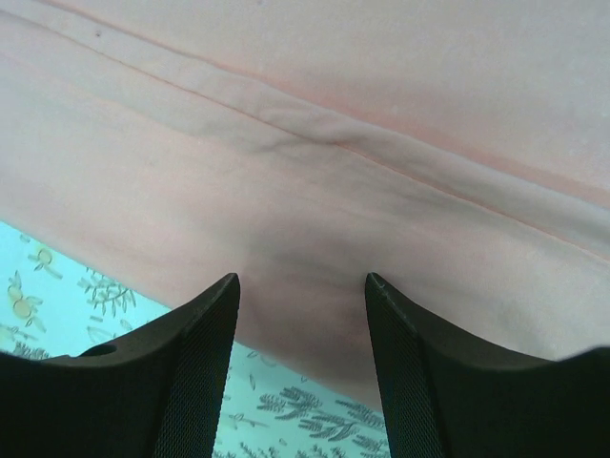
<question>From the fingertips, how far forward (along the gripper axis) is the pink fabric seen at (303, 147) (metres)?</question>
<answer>0.035m</answer>
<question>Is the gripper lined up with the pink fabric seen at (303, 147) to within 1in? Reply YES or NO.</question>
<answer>NO</answer>
